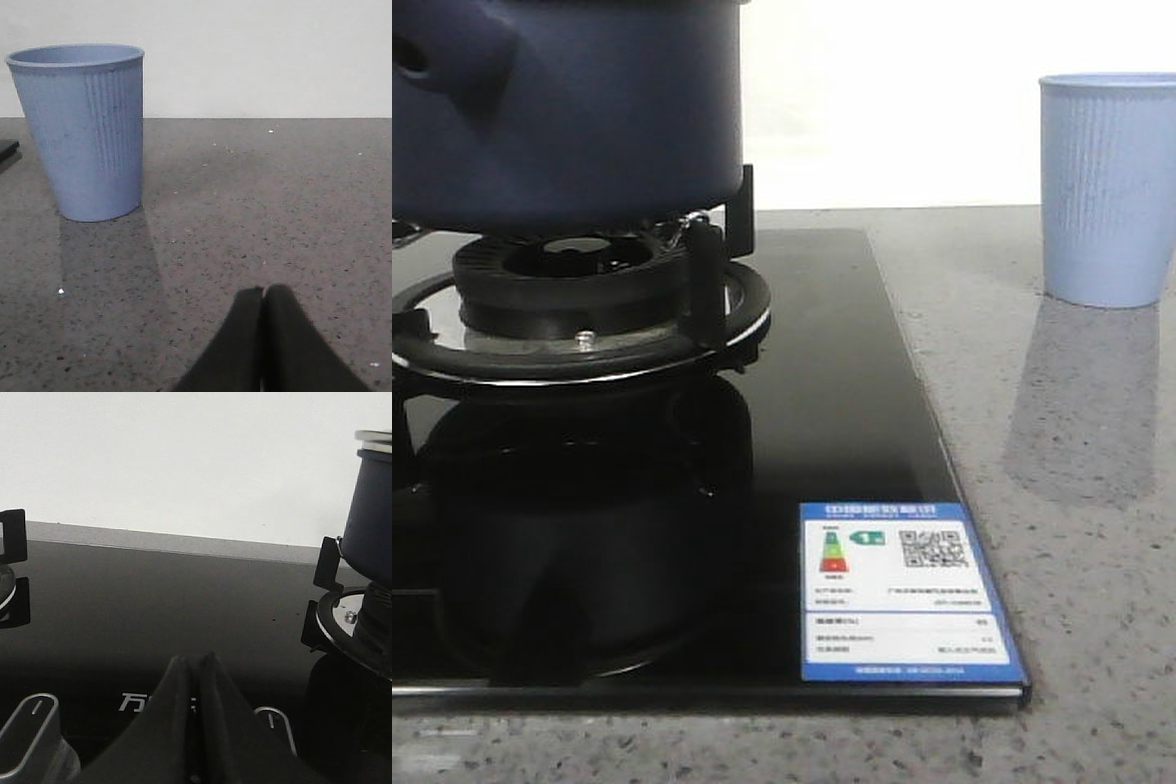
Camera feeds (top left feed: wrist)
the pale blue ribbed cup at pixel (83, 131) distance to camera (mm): 295
